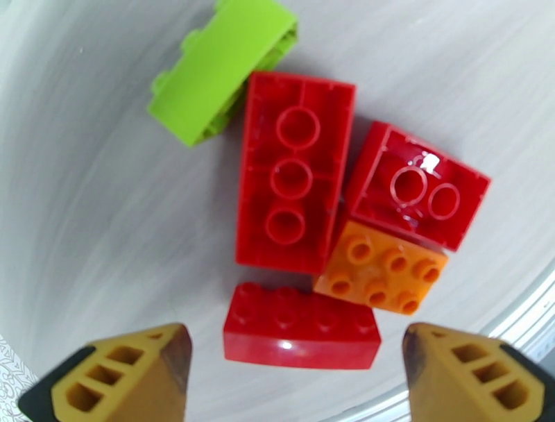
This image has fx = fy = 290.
Query: To decrease the gap between the long red brick at <295, 171> and the orange brick at <380, 267> by moving only the long red brick at <295, 171>, do I sweep it left or right in the image?
Result: right
Query: Treating the picture as a map oriented with north at the top, which is further south: the light green brick at <221, 66> or the short red brick at <417, 183>?
Result: the short red brick
Query: Which direction, right or left from the camera's perspective, does the orange brick at <380, 267> travel if someone pushes it directly toward the long red brick at <295, 171>?
Result: left
Query: From which side should air be blown at the short red brick at <417, 183> to move it away from the photo's middle, left or right?
Result: left
Query: Trimming the image upward from its lower edge, which of the orange brick at <380, 267> or the light green brick at <221, 66> is the first to be trimmed off?
Result: the orange brick
